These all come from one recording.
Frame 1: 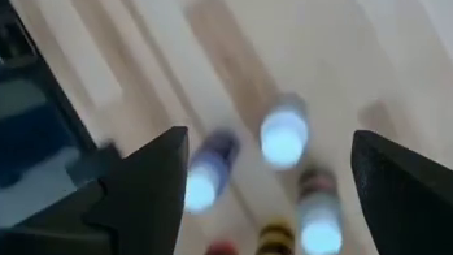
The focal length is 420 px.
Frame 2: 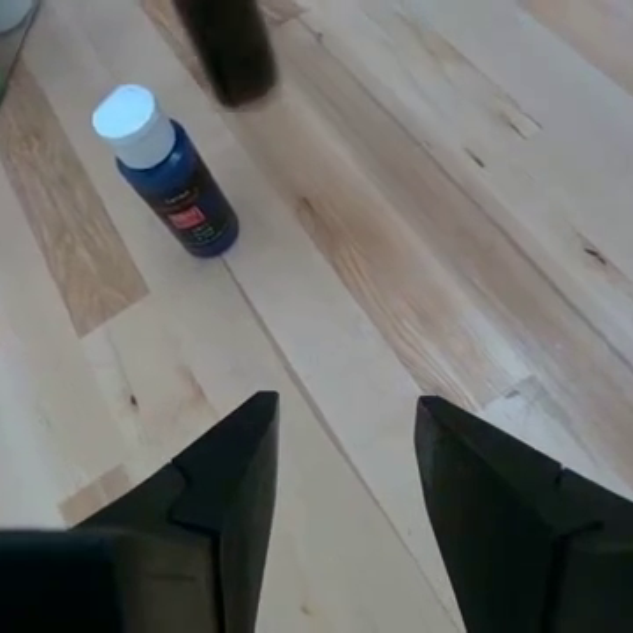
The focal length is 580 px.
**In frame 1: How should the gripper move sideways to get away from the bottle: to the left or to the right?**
left

